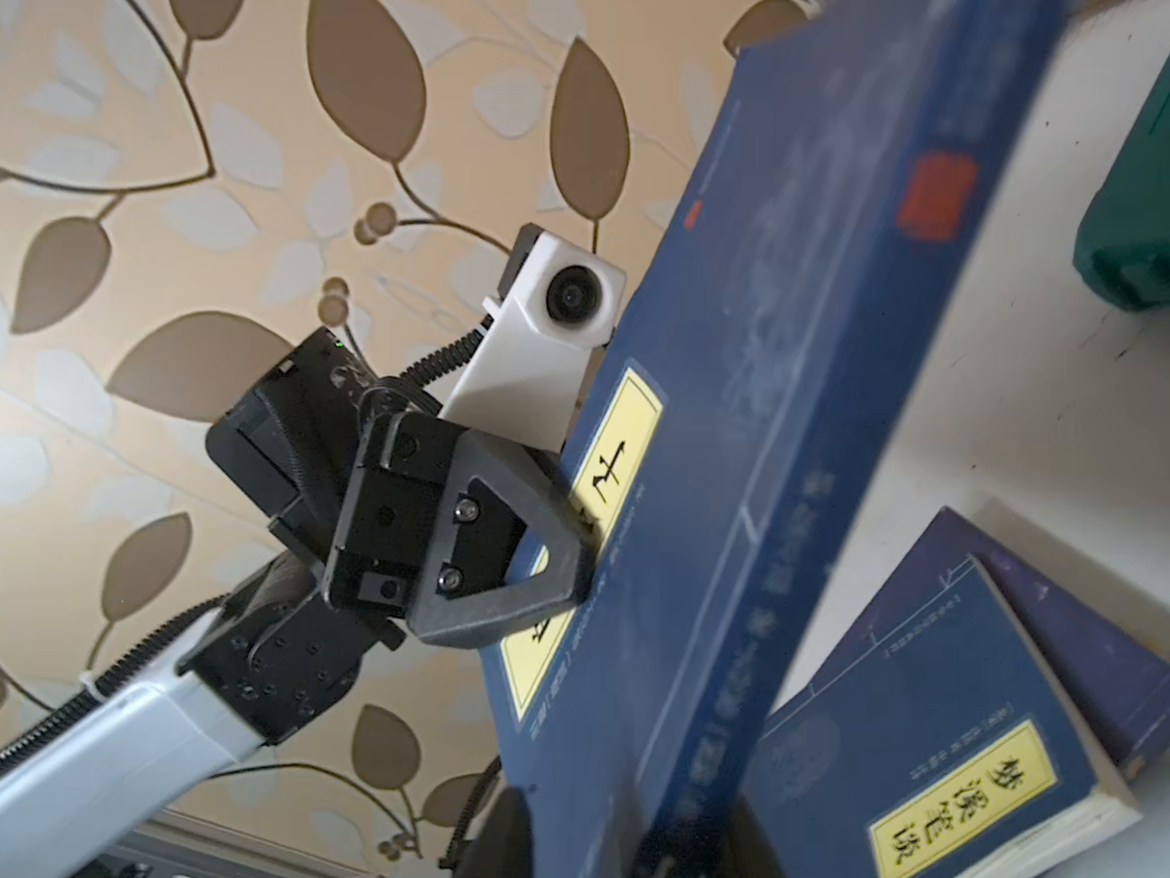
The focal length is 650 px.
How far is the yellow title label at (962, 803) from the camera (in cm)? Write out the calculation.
True size ≈ 8.6 cm
Opposite edges: (875, 862), (1045, 749)
Size in the image = sqrt((1045 - 875)^2 + (862 - 749)^2) = 204 px
Distance from the camera = focal length * true size / size in the image = 650 * 8.6 / 204 = 27.4 cm
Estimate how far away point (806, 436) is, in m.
0.075
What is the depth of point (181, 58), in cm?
53.8
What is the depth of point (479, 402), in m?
0.253
